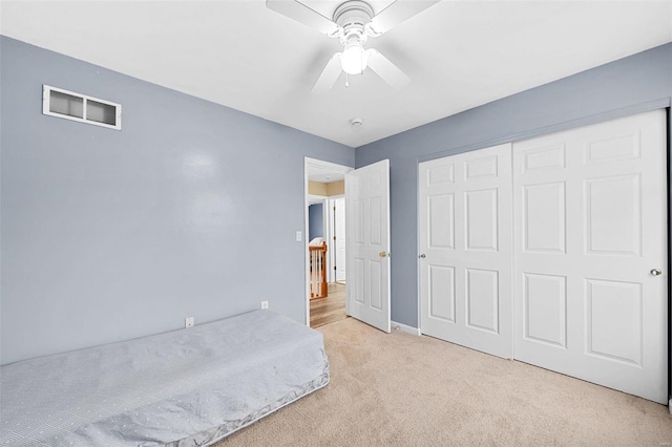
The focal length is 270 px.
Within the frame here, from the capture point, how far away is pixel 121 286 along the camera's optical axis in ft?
6.83

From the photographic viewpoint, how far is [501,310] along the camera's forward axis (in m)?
2.58

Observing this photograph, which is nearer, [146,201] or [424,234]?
[146,201]

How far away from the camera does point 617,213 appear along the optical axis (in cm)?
200

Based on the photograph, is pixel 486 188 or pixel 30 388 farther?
pixel 486 188

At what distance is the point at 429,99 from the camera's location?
2.54 metres

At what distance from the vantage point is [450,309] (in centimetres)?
295

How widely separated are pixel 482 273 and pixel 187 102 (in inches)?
126

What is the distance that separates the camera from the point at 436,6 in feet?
4.81

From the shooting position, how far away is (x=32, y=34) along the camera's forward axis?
168cm

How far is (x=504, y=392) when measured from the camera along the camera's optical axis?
6.63ft

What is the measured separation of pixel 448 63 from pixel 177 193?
241 cm

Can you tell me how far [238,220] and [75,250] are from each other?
1.21 m

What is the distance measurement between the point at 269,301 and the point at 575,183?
2982mm

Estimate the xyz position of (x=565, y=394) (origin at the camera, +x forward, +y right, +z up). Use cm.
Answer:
(199, 167, -124)

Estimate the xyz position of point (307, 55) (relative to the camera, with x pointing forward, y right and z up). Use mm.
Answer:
(1878, -198, 1158)

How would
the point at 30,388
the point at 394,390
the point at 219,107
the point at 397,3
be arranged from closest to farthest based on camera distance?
the point at 397,3 < the point at 30,388 < the point at 394,390 < the point at 219,107

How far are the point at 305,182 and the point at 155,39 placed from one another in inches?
73.7

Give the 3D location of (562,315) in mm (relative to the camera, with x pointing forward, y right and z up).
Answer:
(2264, 1874, -761)

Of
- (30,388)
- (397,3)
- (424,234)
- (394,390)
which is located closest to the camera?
(397,3)

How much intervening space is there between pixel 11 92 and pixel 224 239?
65.2 inches

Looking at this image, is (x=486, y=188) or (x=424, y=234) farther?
(x=424, y=234)

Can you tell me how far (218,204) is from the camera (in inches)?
103
